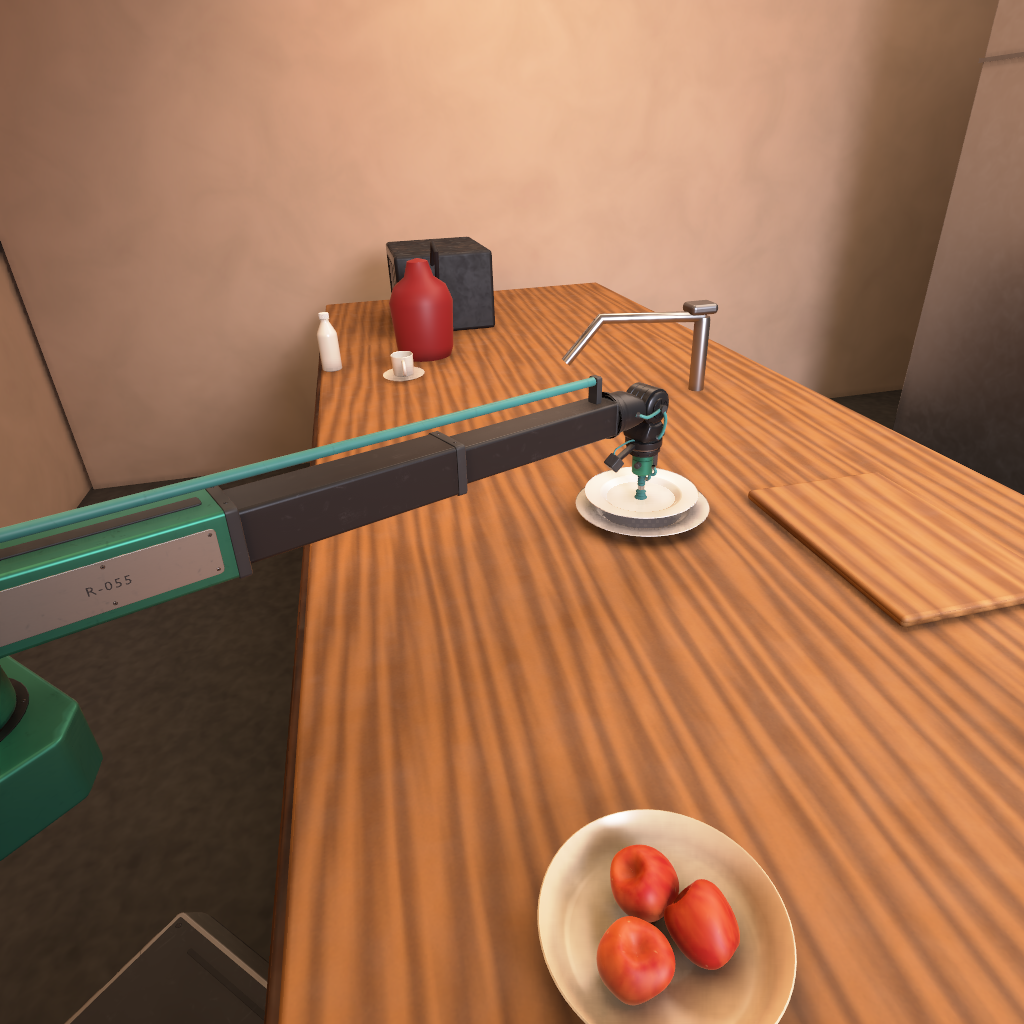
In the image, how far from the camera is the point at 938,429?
121.72 inches

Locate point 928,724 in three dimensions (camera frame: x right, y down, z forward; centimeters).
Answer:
(51.7, 26.4, 83.6)

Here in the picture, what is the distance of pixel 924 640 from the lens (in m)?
0.973

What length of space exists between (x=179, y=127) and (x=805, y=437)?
9.878 ft

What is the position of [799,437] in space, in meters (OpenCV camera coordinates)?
(0.700, -0.181, 1.639)

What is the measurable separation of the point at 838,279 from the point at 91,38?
3.978m

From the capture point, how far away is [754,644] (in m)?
0.980

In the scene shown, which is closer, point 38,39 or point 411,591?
point 411,591

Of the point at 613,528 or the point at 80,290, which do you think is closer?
the point at 613,528

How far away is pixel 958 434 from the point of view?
2989 millimetres

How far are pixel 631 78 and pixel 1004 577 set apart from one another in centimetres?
318.9

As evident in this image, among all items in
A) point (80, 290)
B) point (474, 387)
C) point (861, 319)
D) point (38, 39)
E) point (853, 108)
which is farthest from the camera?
point (861, 319)

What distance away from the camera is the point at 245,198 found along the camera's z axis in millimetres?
3189

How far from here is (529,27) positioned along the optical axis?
3.131 meters

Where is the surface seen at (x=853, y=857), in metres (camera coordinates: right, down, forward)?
(0.348, 0.353, 0.687)

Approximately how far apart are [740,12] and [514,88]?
1.184 metres

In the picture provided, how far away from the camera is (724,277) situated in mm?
3907

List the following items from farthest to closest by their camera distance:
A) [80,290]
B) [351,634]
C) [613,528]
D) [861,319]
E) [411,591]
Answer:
1. [861,319]
2. [80,290]
3. [613,528]
4. [411,591]
5. [351,634]

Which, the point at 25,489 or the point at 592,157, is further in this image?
the point at 592,157

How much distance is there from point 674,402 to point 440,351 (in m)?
0.874

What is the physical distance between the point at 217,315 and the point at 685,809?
3.402 metres

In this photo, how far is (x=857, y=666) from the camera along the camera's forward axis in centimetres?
93.2

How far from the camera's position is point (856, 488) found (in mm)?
1349
